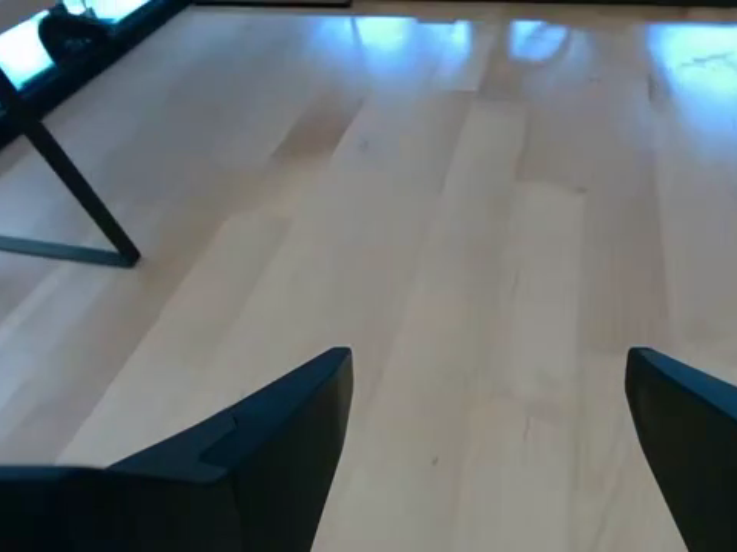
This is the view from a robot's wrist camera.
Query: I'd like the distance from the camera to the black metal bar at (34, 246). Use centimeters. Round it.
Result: 33
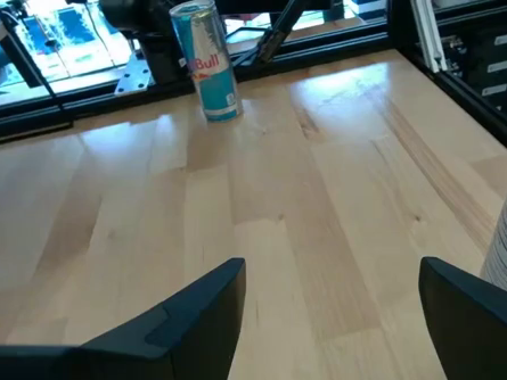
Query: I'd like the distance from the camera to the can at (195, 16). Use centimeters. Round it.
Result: 39
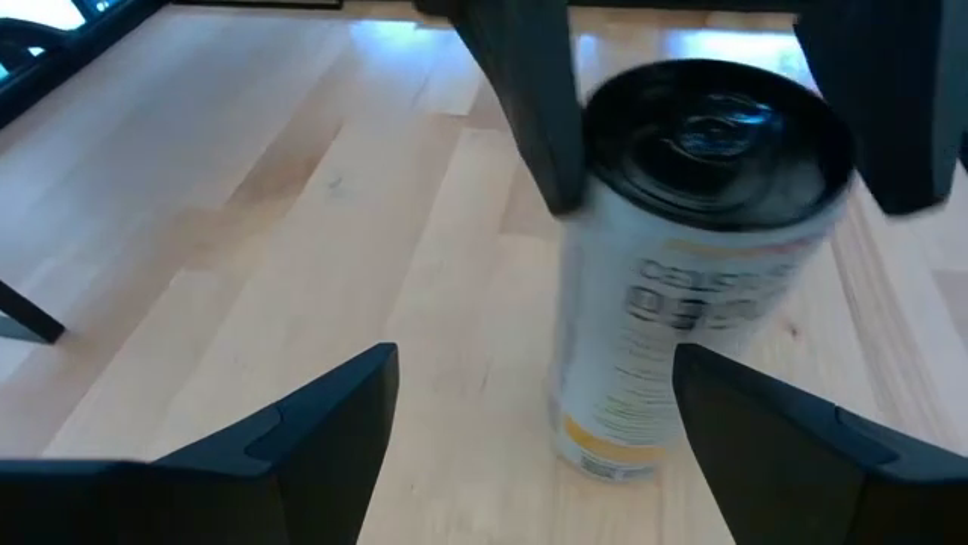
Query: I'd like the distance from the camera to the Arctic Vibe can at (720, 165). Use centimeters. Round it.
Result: 9
